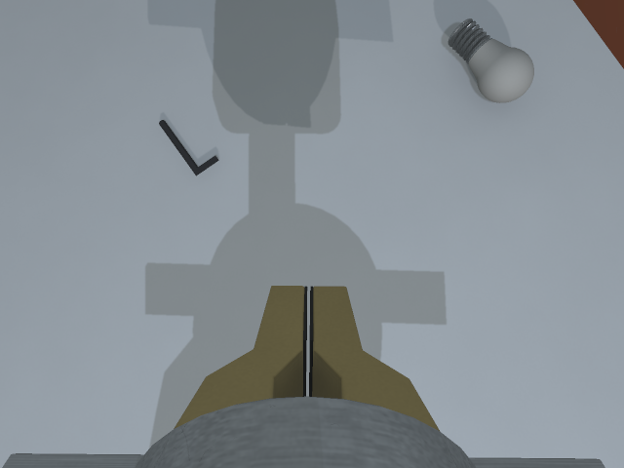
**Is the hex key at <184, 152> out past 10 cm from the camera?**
Yes.

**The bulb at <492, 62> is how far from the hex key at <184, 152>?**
~13.7 cm.

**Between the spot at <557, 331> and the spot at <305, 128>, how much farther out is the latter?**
~2.6 cm.

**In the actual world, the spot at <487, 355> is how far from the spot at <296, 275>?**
~8.2 cm.

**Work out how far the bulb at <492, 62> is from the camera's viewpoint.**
~17.7 cm.

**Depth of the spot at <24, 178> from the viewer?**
~19.5 cm.

